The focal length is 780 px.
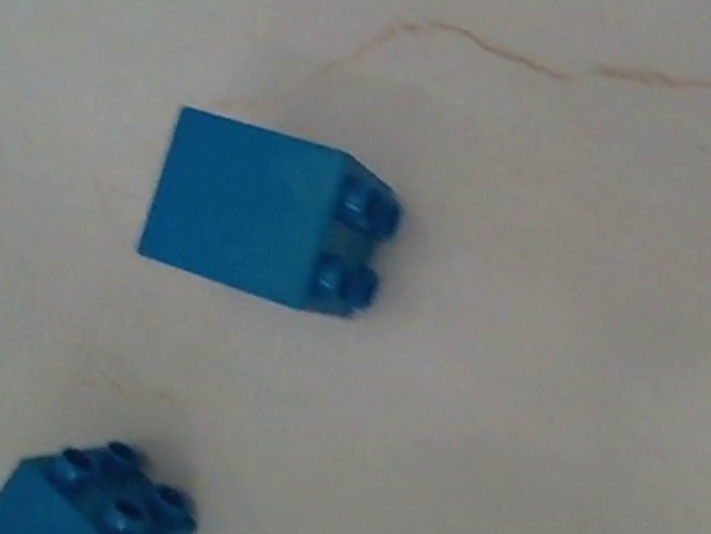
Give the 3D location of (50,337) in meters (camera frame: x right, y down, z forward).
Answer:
(-0.078, 0.019, 0.203)

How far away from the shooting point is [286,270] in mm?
151

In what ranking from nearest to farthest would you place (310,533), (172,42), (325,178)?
(325,178)
(310,533)
(172,42)

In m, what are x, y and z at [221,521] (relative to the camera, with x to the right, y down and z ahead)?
(-0.032, 0.061, 0.182)

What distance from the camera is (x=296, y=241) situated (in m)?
0.151

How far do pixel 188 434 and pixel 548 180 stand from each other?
0.340 ft

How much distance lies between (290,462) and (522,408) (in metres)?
0.056

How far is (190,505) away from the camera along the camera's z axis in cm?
18.5

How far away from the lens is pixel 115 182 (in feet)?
0.664

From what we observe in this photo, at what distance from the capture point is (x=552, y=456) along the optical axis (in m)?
0.160

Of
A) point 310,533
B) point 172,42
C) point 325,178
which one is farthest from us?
point 172,42

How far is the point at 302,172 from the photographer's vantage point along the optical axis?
15.3 centimetres

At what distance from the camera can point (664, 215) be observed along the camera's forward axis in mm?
159

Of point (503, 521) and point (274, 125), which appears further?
point (274, 125)

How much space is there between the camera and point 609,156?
0.164 m

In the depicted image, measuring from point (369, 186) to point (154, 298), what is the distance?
0.227ft

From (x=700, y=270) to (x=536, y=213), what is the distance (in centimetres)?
3.6

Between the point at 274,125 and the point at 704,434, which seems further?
the point at 274,125

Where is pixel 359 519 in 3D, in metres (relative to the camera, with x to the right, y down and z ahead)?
(0.001, 0.057, 0.172)

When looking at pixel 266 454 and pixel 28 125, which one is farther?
pixel 28 125

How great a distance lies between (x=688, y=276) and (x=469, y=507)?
0.221 feet

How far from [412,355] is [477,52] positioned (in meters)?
0.069

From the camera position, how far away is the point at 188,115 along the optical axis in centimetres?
16.2
